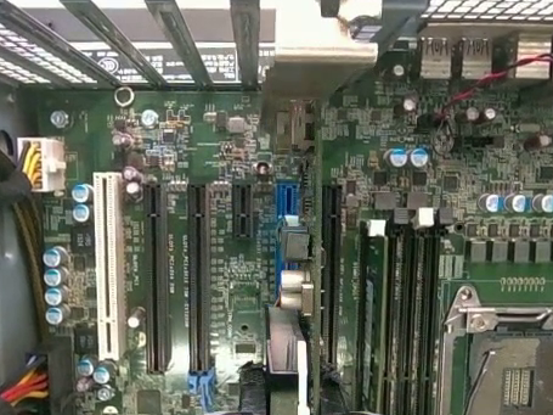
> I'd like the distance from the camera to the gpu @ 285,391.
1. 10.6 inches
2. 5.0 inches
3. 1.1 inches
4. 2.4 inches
2
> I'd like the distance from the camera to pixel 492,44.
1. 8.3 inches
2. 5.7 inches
1
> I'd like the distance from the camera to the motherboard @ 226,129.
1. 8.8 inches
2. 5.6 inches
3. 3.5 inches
1
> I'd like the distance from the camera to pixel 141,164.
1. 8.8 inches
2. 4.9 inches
1
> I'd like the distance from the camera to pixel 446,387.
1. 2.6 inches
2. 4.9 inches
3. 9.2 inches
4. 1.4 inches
3
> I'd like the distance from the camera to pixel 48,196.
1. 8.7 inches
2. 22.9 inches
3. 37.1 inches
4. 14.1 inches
1
